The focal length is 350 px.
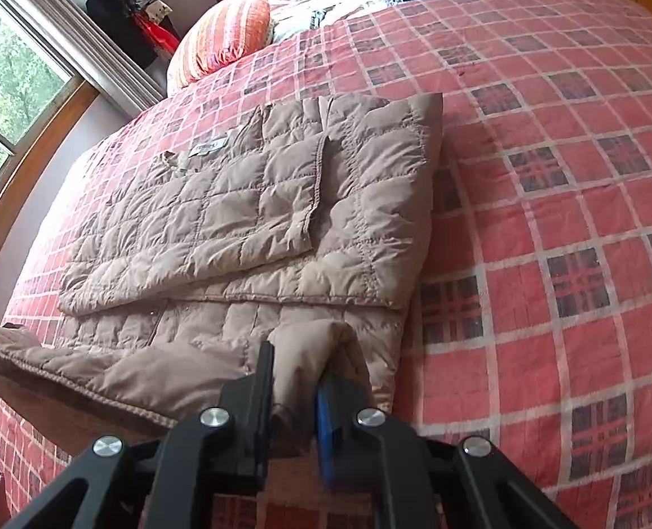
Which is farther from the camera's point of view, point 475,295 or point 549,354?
point 475,295

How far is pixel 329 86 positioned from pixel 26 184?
65.40 inches

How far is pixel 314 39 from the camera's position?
0.486 meters

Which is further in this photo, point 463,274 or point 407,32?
point 407,32

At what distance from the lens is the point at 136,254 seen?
0.333 m

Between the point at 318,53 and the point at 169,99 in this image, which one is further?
the point at 169,99

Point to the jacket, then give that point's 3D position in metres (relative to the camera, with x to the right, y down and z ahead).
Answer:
[246, 215], at (-0.067, -0.042, 0.287)

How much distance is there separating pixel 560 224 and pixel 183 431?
251mm

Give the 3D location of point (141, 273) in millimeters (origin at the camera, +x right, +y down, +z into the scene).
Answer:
(-182, 9, 309)

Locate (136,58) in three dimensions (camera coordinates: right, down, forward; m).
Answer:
(-1.189, -1.353, 1.696)

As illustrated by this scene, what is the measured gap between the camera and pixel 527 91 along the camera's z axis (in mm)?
256

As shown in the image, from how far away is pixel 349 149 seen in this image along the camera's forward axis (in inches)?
10.72

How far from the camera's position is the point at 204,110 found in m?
0.500

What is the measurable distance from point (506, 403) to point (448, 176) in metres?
0.178

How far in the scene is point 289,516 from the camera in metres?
0.181

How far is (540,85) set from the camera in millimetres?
253

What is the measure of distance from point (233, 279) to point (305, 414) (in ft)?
0.615

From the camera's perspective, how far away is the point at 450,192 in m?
0.258
